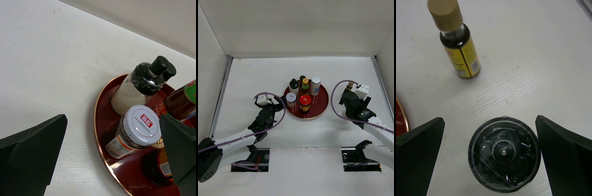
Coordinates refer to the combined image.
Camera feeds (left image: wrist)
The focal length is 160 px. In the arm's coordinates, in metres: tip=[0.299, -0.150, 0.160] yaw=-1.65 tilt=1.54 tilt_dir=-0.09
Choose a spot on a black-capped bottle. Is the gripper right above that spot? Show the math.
Black-capped bottle: pixel (141, 83)
Going straight down, the gripper lands at: (72, 161)
Offset right in the picture ≈ 0.069 m
Offset up in the picture ≈ 0.107 m
Picture right, in the arm's axes = (cos(yaw), sin(yaw)) = (cos(-1.65), sin(-1.65)) = (-0.079, -0.997)
Picture up, in the arm's axes = (-sin(yaw), cos(yaw)) = (0.997, -0.079)
Move = offset right × picture right + offset up × picture up = 0.069 × (-0.079, -0.997) + 0.107 × (0.997, -0.079) = (0.101, -0.077) m
New position = tip + move = (0.299, -0.150) + (0.101, -0.077) = (0.400, -0.227) m
Distance to move = √(0.101² + (-0.077)²) = 0.127 m
Lined up (within 0.02 m)? 0.127 ≥ 0.02, so no
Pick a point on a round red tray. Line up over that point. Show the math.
Round red tray: pixel (101, 122)
Going straight down, the gripper lands at: (72, 161)
Offset right in the picture ≈ 0.041 m
Offset up in the picture ≈ 0.077 m
Picture right, in the arm's axes = (cos(yaw), sin(yaw)) = (cos(-1.65), sin(-1.65)) = (-0.079, -0.997)
Picture up, in the arm's axes = (-sin(yaw), cos(yaw)) = (0.997, -0.079)
Move = offset right × picture right + offset up × picture up = 0.041 × (-0.079, -0.997) + 0.077 × (0.997, -0.079) = (0.074, -0.047) m
New position = tip + move = (0.299, -0.150) + (0.074, -0.047) = (0.373, -0.197) m
Distance to move = √(0.074² + (-0.047)²) = 0.088 m
Lined up to begin with (within 0.02 m)? 0.088 ≥ 0.02, so no
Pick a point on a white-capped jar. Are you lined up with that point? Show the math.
White-capped jar: pixel (134, 130)
Going straight down, the gripper lands at: (72, 161)
Offset right in the picture ≈ 0.056 m
Offset up in the picture ≈ 0.022 m
Picture right, in the arm's axes = (cos(yaw), sin(yaw)) = (cos(-1.65), sin(-1.65)) = (-0.079, -0.997)
Picture up, in the arm's axes = (-sin(yaw), cos(yaw)) = (0.997, -0.079)
Move = offset right × picture right + offset up × picture up = 0.056 × (-0.079, -0.997) + 0.022 × (0.997, -0.079) = (0.018, -0.058) m
New position = tip + move = (0.299, -0.150) + (0.018, -0.058) = (0.317, -0.208) m
Distance to move = √(0.018² + (-0.058)²) = 0.061 m
Lined up (within 0.02 m)? 0.061 ≥ 0.02, so no
